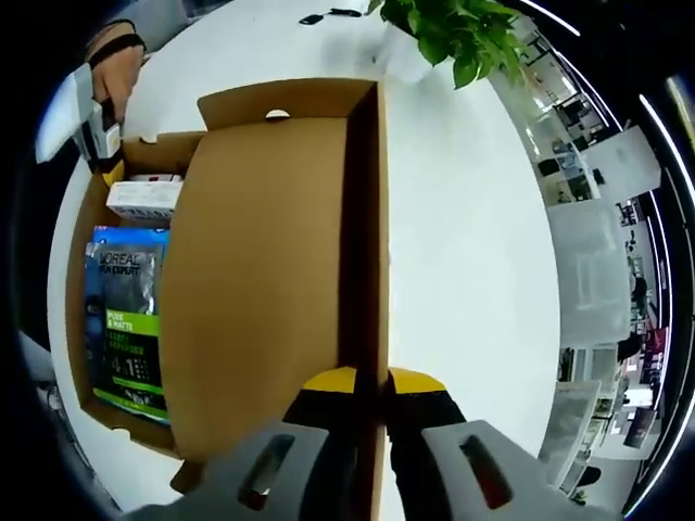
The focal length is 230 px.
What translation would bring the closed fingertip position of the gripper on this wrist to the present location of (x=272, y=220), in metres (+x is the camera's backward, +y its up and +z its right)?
(-0.008, 0.083, -0.070)

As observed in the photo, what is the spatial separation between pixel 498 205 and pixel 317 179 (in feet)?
1.377

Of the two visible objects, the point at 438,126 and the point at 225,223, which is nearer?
the point at 225,223

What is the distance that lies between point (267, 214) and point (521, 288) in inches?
18.80

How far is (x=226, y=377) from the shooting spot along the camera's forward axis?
0.367 ft

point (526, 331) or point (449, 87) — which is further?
point (449, 87)

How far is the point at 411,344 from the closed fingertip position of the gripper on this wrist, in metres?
0.167

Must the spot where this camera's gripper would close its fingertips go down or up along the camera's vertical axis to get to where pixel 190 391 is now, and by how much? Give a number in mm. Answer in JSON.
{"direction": "down", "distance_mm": 32}

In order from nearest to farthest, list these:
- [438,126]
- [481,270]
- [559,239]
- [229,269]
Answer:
[229,269] → [481,270] → [438,126] → [559,239]

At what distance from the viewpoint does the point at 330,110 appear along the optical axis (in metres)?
0.155

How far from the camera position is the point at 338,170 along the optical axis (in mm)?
149

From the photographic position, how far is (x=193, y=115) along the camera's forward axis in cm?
22.1

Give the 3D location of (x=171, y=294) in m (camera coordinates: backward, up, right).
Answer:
(-0.118, -0.021, -0.137)

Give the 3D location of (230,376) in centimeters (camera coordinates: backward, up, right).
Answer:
(-11.2, -6.9, -8.3)

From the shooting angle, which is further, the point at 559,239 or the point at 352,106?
the point at 559,239

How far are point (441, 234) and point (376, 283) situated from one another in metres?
0.256

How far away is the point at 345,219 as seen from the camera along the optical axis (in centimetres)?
14.1

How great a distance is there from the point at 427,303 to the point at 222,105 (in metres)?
0.324

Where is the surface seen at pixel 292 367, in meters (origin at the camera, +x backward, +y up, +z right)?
(-0.119, -0.060, -0.041)

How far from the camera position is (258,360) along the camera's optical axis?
0.117 metres

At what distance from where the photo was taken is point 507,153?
19.54 inches

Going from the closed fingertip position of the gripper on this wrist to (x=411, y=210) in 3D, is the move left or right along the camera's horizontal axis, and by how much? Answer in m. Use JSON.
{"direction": "right", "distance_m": 0.056}

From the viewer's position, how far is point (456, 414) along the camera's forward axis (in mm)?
62

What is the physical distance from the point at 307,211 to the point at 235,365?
108 millimetres

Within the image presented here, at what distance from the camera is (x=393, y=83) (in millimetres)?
382

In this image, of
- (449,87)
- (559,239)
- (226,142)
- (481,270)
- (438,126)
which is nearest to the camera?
(226,142)

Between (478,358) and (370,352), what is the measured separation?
0.991ft
